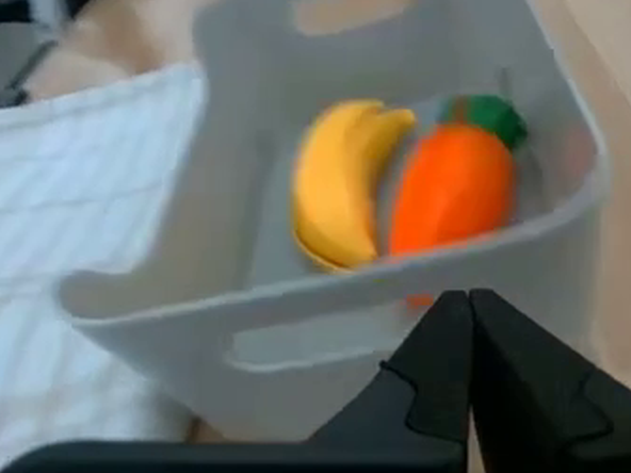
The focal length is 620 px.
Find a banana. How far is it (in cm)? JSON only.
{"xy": [351, 140], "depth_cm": 25.8}
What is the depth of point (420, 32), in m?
0.28
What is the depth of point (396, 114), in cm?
28.1
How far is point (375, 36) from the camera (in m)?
0.29
